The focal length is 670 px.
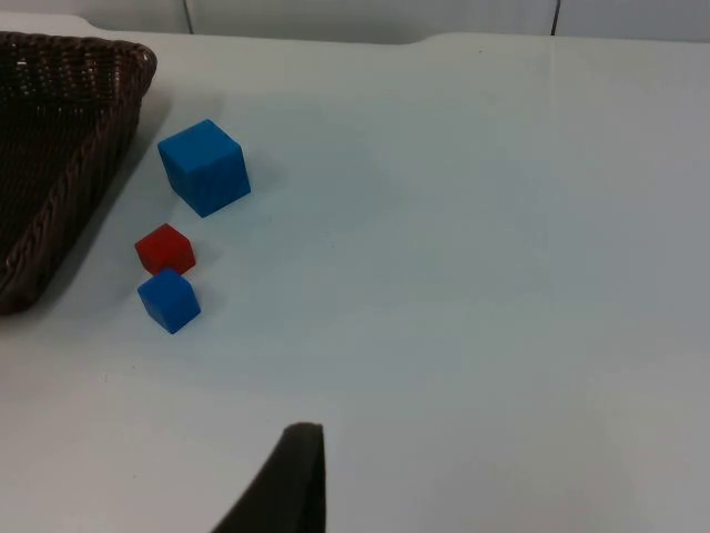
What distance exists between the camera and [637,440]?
16.47 inches

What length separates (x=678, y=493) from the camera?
15.56 inches

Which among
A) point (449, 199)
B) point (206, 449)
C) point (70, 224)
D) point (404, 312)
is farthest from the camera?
point (449, 199)

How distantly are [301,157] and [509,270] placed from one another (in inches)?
8.66

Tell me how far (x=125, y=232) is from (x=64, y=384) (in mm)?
146

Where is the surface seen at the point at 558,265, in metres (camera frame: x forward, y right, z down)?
(0.515, 0.155, -0.015)

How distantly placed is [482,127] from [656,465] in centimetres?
34.5

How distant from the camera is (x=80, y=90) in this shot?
626 millimetres

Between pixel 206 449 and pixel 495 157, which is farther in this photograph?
pixel 495 157

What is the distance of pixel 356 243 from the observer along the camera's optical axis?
0.539 m

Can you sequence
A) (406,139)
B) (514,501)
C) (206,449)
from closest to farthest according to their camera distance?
(514,501), (206,449), (406,139)

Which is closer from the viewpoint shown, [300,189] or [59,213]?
[59,213]

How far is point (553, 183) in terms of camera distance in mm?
576

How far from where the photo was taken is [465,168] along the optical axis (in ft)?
1.950

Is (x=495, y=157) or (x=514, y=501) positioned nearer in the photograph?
(x=514, y=501)

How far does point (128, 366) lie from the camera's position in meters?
0.469

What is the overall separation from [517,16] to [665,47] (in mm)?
155

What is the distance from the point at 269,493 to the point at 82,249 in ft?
1.652

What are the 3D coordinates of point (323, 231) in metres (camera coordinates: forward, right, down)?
(0.550, -0.025, -0.044)

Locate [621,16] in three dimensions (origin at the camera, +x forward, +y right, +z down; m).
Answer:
(0.719, 0.282, -0.284)

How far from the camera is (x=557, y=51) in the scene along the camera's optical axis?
27.92 inches

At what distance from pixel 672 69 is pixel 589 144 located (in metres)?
0.157

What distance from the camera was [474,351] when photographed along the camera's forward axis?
1.529ft
